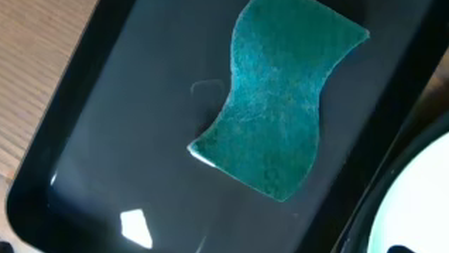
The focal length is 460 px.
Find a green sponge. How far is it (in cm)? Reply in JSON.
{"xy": [294, 37], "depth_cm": 26.6}
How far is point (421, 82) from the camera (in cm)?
26.0
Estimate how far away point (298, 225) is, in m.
0.303
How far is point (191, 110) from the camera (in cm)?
30.6
